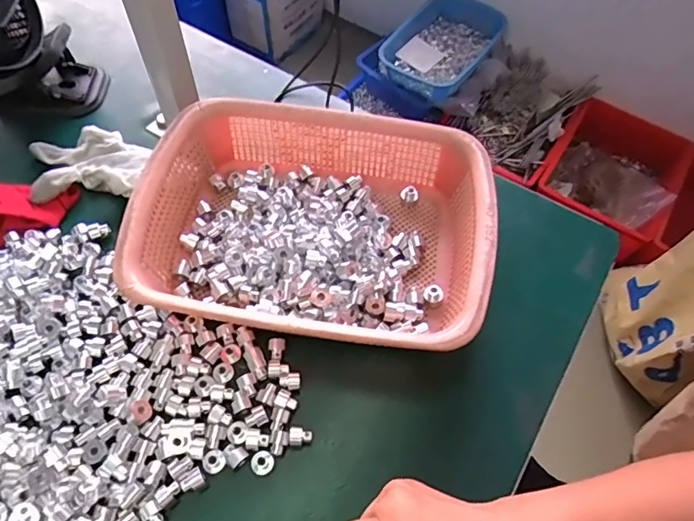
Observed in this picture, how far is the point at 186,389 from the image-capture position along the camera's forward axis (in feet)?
1.33

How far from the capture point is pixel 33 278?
0.44 m

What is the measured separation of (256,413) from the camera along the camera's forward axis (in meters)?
0.40

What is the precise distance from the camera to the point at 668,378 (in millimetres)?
1018

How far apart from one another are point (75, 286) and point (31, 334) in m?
0.05

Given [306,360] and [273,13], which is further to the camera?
[273,13]

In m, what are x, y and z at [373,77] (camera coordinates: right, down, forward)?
(0.072, -0.496, 1.365)

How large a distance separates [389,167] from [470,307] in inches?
7.26

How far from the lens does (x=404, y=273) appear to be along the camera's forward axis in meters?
0.46

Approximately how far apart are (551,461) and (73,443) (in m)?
1.46

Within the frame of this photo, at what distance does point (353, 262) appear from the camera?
43.3cm

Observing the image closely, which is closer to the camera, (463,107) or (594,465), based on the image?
(463,107)

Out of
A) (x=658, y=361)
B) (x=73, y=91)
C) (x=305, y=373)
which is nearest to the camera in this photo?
(x=305, y=373)

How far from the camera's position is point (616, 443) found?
143.1 centimetres

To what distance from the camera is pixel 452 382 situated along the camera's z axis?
43.5 centimetres

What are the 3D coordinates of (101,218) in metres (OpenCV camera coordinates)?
(-0.234, -0.040, 0.480)

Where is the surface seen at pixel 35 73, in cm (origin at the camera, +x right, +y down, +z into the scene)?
(-33.3, -20.0, 53.7)

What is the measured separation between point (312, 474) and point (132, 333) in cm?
19.1

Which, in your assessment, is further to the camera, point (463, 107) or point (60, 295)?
point (463, 107)

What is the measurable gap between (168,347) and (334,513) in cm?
18.8

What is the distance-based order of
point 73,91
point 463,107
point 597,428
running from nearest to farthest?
1. point 73,91
2. point 463,107
3. point 597,428

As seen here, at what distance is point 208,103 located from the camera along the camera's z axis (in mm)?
464

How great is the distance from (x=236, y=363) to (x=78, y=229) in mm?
204
